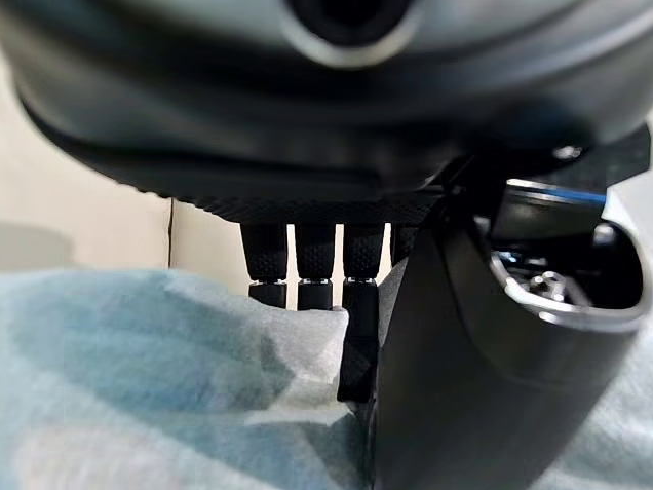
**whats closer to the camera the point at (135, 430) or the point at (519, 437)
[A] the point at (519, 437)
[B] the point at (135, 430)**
A

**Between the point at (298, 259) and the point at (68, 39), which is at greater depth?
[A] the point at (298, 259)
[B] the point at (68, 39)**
A

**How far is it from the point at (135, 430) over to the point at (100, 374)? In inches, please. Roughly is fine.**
1 inch

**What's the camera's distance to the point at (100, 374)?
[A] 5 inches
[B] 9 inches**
A

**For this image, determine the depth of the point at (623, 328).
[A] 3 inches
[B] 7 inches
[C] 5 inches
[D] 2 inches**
D

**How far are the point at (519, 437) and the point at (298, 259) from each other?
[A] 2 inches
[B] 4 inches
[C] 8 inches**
B

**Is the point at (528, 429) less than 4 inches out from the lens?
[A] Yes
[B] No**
A

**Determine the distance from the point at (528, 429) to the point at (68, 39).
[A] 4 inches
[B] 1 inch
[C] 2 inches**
A

